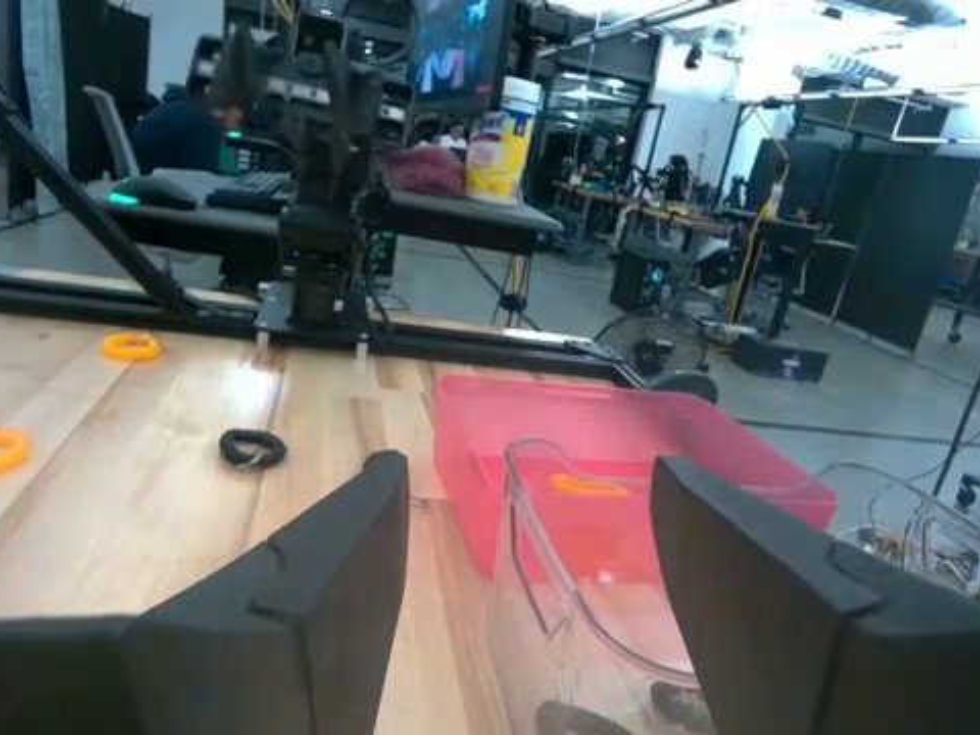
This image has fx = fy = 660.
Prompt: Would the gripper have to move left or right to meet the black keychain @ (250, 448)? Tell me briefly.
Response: left

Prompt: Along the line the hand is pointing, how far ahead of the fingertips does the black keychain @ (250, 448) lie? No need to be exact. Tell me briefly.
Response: 35 cm ahead.

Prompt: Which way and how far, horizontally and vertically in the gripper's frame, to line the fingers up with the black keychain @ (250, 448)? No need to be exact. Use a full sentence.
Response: The gripper should go 18 cm to the left and 17 cm down.

